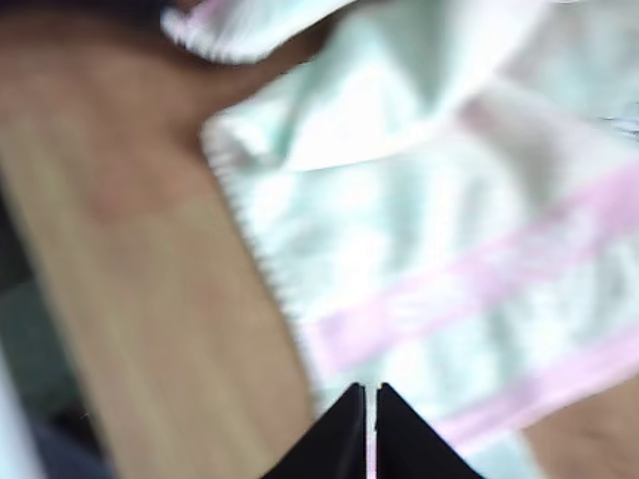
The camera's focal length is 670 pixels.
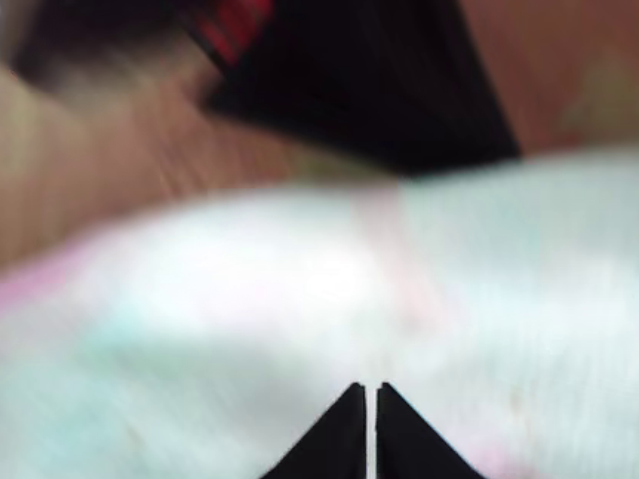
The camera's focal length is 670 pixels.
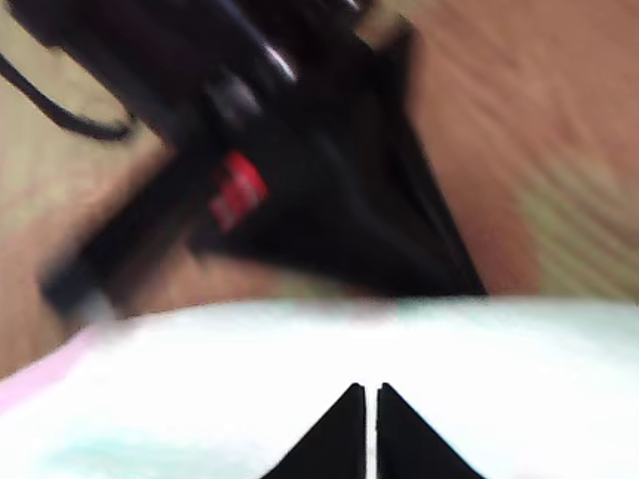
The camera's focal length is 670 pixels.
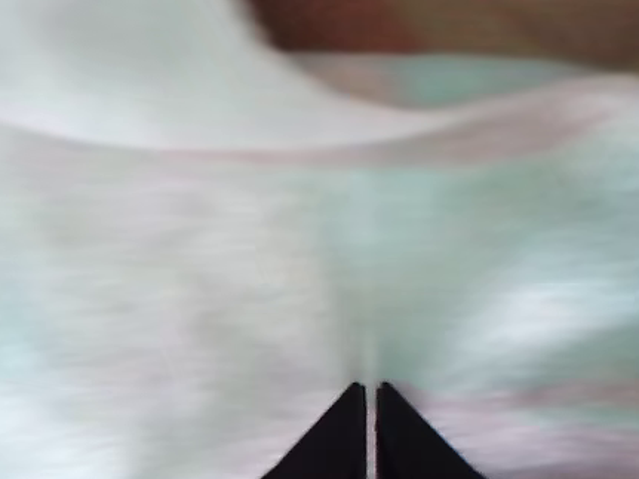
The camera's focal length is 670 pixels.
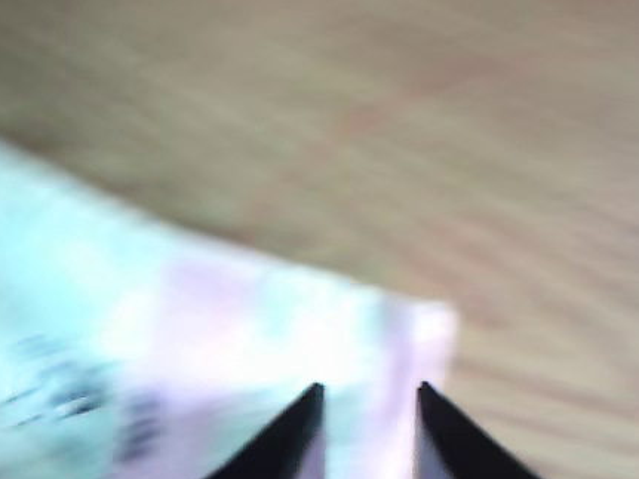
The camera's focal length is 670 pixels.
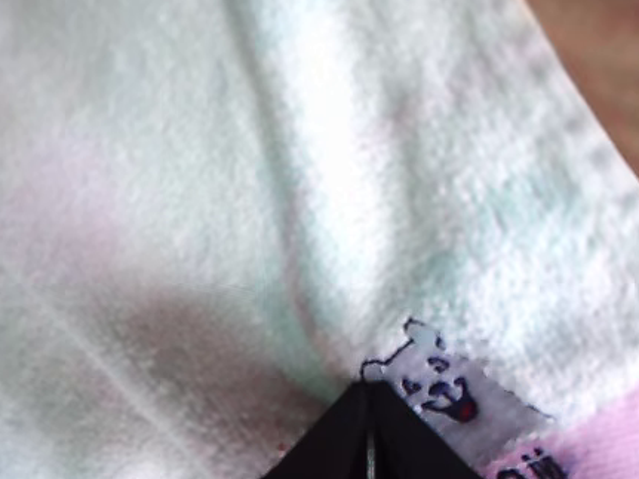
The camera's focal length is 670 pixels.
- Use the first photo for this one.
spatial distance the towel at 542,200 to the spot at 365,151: 7.3 centimetres
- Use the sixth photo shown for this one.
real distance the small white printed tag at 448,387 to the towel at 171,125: 7.1 centimetres
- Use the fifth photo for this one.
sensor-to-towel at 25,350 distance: 16.6 centimetres
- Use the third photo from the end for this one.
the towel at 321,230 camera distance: 14.0 centimetres
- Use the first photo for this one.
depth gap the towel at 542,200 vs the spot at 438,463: 16.5 centimetres
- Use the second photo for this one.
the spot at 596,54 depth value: 21.5 centimetres
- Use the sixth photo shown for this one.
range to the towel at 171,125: 13.1 centimetres
